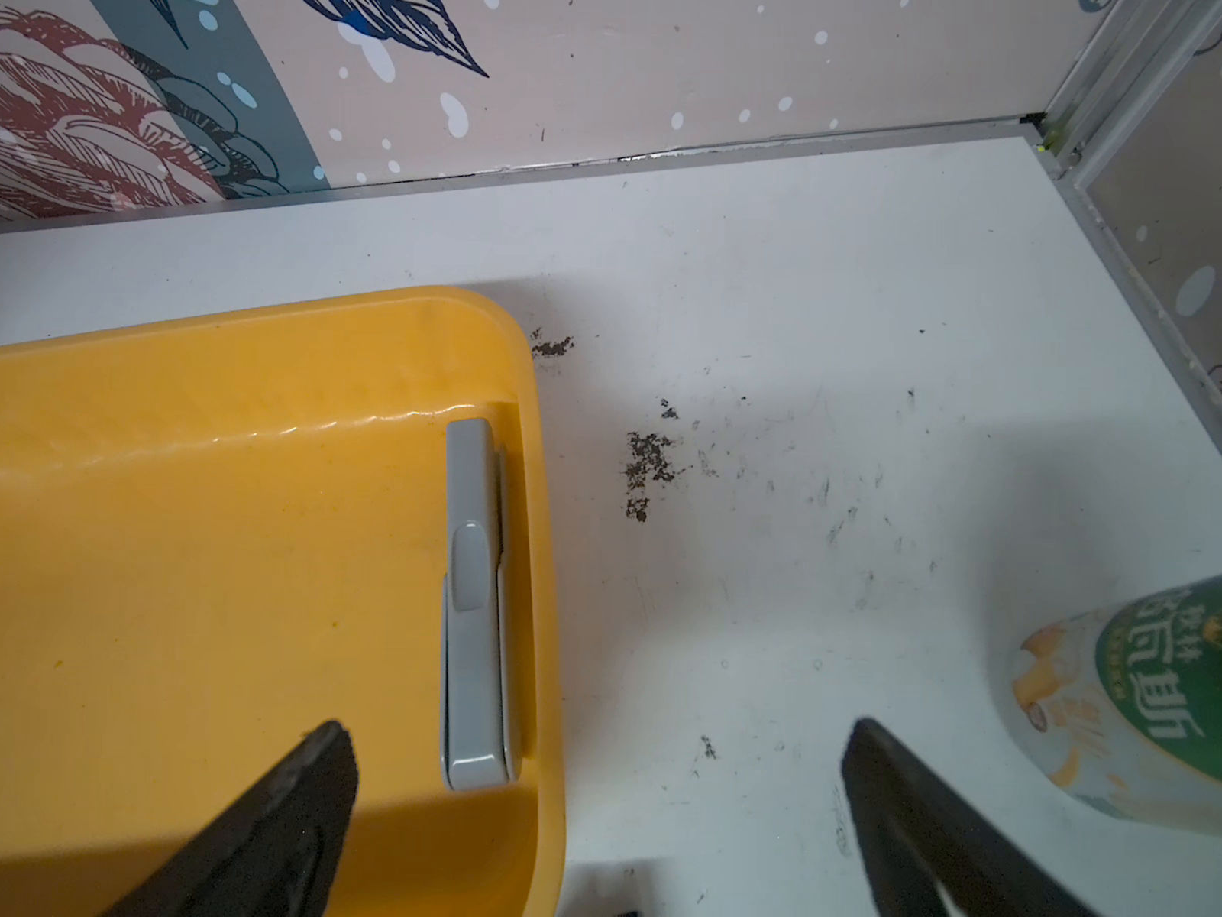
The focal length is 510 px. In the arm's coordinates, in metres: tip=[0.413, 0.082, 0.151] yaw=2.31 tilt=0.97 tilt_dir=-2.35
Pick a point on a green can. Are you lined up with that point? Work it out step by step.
Green can: pixel (1202, 698)
Going straight down, the gripper lands at: (627, 753)
Offset right in the picture ≈ 0.153 m
Offset up in the picture ≈ 0.012 m
Picture right, in the arm's axes = (cos(yaw), sin(yaw)) = (cos(2.31), sin(2.31)) = (-0.674, 0.739)
Picture up, in the arm's axes = (-sin(yaw), cos(yaw)) = (-0.739, -0.674)
Move = offset right * picture right + offset up * picture up = 0.153 * (-0.674, 0.739) + 0.012 * (-0.739, -0.674) = (-0.112, 0.105) m
Target = tip + move = (0.413, 0.082) + (-0.112, 0.105) = (0.301, 0.187) m
Distance to move = sqrt((-0.112)^2 + 0.105^2) = 0.154 m
Lined up (within 0.02 m)? 0.154 >= 0.02, so no
